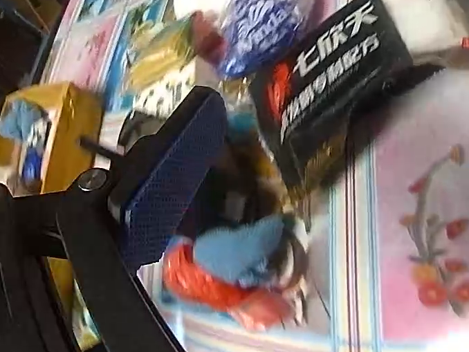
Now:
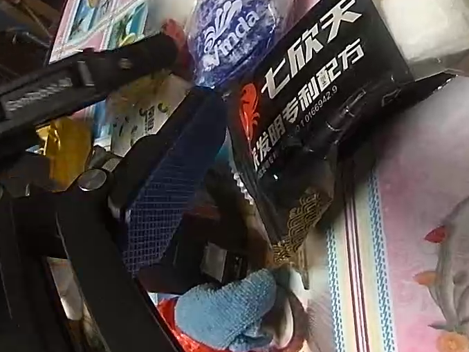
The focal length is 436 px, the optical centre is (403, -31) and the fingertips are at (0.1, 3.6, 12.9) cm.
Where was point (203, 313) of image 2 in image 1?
[220, 247]
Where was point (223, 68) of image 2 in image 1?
[254, 54]
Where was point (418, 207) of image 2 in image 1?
[404, 165]
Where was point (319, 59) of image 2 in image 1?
[344, 47]
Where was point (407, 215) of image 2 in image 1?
[395, 171]
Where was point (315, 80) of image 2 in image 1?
[341, 61]
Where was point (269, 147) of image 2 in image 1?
[299, 110]
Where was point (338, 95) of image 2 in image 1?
[357, 73]
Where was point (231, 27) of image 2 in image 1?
[263, 21]
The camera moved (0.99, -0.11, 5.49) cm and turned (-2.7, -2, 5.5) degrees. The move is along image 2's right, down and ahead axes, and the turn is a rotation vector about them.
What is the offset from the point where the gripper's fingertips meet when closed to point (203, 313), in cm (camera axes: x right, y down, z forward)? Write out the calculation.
In image 1: (220, 247)
Lens distortion: too large to triangulate
Depth ≈ 10.4 cm
Right of the camera ≈ -7.1 cm
Down from the camera ≈ 12.1 cm
Offset = (right, down, depth) - fingertips = (-7.1, 12.1, 10.4) - (0.1, 3.6, 12.9) = (-7.2, 8.5, -2.5) cm
Would the fingertips close on that exact spot? no
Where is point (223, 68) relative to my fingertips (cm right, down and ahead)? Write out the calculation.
In image 1: (254, 54)
Lens distortion: too large to triangulate
Depth ≈ 17.4 cm
Right of the camera ≈ -7.8 cm
Down from the camera ≈ 4.3 cm
Offset = (right, down, depth) - fingertips = (-7.8, 4.3, 17.4) - (0.1, 3.6, 12.9) = (-7.9, 0.7, 4.5) cm
Would the fingertips close on that exact spot? no
